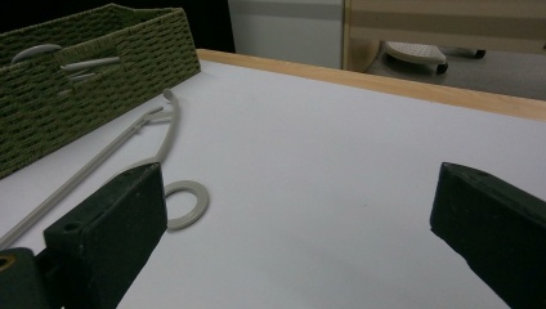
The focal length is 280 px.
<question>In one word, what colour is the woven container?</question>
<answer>Green</answer>
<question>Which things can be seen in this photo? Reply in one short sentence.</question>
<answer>A woven basket, a grey ring, some long thin grey pieces, a white tabletop and two dark gripper fingers are in view.</answer>
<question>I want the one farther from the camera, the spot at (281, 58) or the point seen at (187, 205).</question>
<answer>Of the pair the spot at (281, 58) and the point seen at (187, 205), the one farther out is the spot at (281, 58).</answer>
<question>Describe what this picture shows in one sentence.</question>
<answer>A gripper's two dark fingers are open above a white table, with a grey ring and thin grey pieces lying on the left near a woven basket.</answer>
